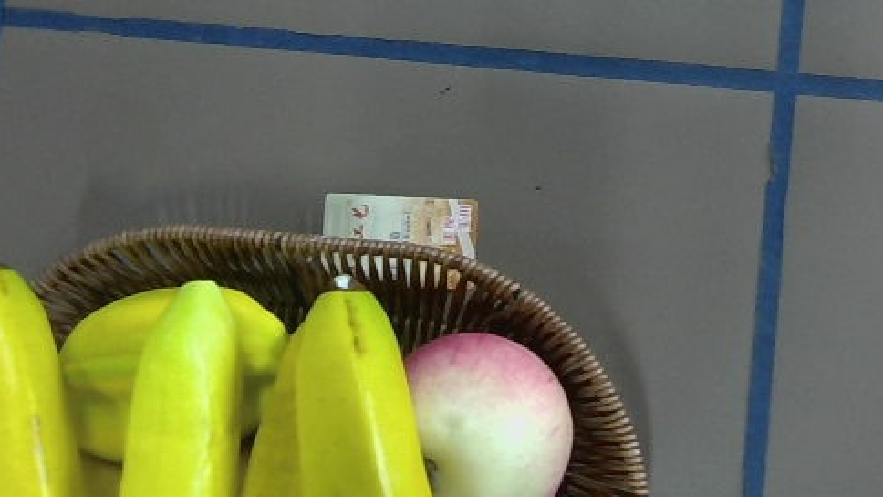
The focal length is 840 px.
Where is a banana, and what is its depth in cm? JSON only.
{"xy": [179, 470], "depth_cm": 29.2}
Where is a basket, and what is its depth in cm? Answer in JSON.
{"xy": [435, 293], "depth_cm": 37.7}
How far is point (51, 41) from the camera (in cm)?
43.2
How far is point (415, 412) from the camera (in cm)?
31.4
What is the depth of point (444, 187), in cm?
40.5
